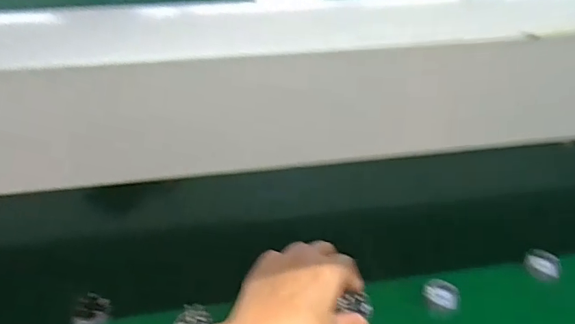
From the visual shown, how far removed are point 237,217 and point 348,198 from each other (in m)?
0.229

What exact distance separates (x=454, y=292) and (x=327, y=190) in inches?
22.95

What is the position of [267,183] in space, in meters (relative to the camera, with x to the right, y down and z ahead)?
(-0.040, 0.045, 1.015)

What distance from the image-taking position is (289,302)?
36.1 centimetres

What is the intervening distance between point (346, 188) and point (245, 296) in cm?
65.7

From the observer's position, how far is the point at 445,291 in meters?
0.446

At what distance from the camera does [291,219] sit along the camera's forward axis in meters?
1.030

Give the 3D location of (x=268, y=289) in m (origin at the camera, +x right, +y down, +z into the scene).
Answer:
(-0.013, 0.095, 0.374)

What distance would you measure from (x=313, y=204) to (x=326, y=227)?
5.6 centimetres

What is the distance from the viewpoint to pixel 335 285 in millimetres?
382

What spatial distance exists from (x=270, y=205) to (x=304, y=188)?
0.251 feet

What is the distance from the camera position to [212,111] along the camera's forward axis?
939 millimetres

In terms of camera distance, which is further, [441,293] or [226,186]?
[226,186]

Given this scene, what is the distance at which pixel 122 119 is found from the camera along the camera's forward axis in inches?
34.89

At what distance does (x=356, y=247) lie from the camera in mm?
1022

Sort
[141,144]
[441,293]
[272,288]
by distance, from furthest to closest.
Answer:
[141,144]
[441,293]
[272,288]

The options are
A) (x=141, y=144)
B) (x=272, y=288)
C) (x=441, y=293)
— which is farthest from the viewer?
(x=141, y=144)

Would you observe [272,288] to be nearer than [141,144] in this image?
Yes

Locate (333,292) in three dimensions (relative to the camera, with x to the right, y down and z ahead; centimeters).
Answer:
(3.5, 9.9, 37.9)

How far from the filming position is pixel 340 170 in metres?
1.012

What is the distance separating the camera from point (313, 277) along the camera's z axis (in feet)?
1.211
